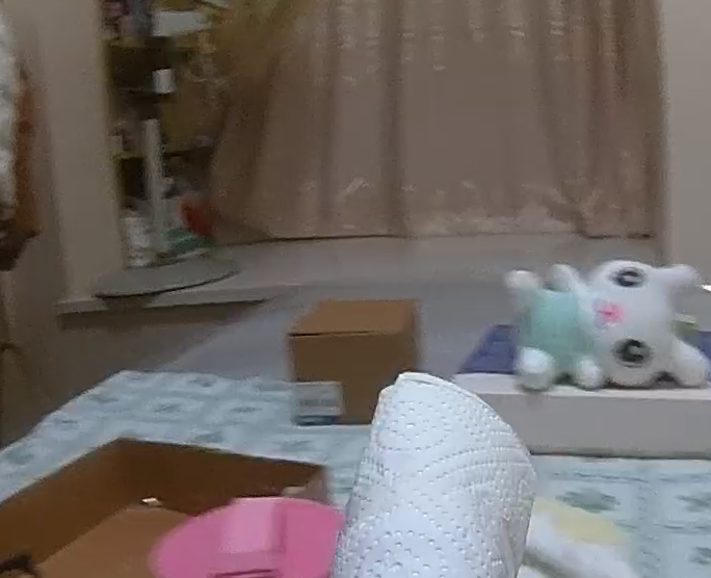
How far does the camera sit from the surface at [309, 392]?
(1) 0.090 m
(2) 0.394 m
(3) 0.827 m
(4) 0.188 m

(3) 0.827 m

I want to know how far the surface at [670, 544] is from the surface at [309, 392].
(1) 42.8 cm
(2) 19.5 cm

(1) 42.8 cm

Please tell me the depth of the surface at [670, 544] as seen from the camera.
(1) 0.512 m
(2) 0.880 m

(1) 0.512 m

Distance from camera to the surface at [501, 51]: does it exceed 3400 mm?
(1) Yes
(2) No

(2) No

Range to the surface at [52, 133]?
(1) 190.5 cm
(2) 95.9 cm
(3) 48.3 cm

(1) 190.5 cm

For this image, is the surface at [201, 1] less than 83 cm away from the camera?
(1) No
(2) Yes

(1) No

